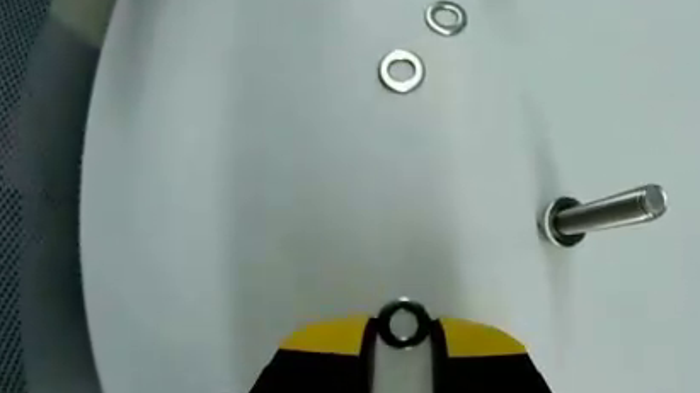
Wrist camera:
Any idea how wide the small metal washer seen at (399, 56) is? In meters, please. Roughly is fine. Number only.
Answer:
0.02
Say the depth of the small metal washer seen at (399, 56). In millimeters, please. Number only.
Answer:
149
